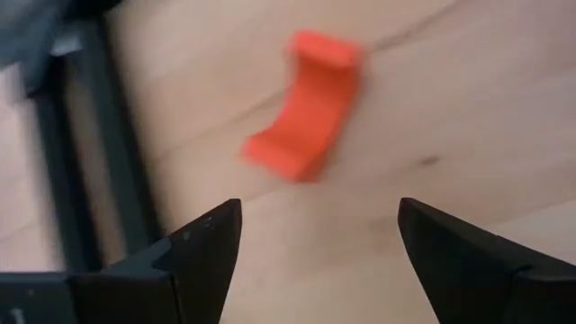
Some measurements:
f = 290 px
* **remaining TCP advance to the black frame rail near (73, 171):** 2 inches
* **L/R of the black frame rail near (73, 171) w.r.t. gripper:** Left
